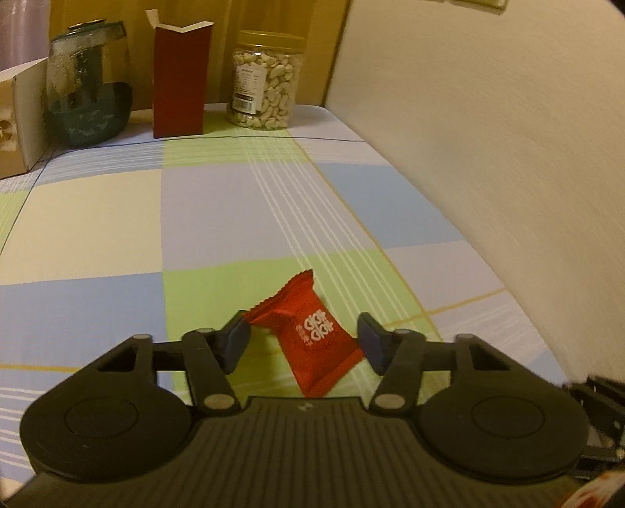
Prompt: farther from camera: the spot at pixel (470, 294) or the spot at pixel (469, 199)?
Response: The spot at pixel (469, 199).

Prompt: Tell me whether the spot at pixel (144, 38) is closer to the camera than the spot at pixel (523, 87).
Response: No.

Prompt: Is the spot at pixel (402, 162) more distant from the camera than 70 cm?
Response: No.

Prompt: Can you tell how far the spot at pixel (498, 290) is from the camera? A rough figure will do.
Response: 23 cm.

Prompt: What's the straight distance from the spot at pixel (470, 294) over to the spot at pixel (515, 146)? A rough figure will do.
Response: 15 cm.

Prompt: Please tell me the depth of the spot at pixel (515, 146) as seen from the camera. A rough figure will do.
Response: 21 cm.

